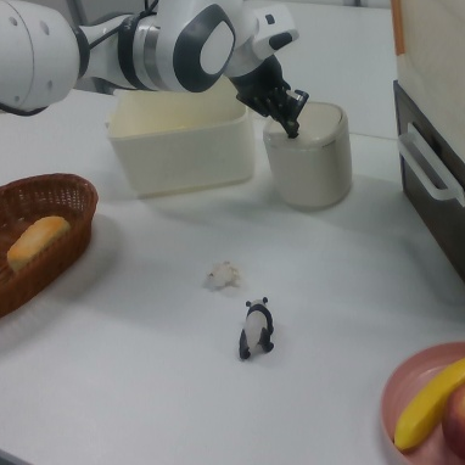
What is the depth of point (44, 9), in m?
0.716
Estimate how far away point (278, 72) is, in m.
1.060
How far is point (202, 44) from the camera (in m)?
0.884
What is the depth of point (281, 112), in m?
1.118
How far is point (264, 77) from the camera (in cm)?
104.1
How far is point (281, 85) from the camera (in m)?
1.071
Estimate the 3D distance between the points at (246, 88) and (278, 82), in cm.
4.8
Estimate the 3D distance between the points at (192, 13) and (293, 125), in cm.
30.8
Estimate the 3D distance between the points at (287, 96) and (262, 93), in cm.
4.5
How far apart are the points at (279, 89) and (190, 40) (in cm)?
21.4
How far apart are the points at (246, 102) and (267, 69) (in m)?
0.119
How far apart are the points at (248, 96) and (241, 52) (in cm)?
9.2
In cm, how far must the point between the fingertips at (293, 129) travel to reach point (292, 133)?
1.6
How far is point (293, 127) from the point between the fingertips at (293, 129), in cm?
2.5
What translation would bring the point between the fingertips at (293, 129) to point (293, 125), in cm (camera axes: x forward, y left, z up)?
-2.7, -0.1, 0.4
